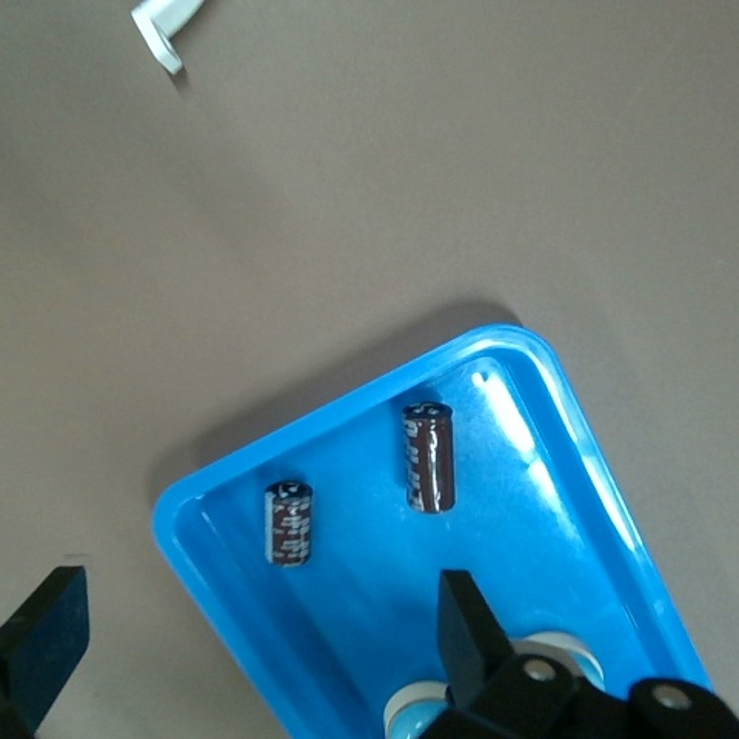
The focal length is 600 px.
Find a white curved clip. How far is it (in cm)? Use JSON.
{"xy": [163, 23], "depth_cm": 30.7}
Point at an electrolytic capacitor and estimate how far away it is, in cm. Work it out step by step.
Position in the image: (427, 419)
Endpoints: (427, 402), (431, 511)
Apparent size = √((431 - 427)² + (511 - 402)²) = 109 px
Physical size ≈ 6.5 cm
Distance = focal length × physical size / apparent size = 600 × 6.5 / 109 = 35.8 cm
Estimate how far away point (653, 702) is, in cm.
9.4
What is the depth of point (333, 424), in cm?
34.3
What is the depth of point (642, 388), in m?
0.36
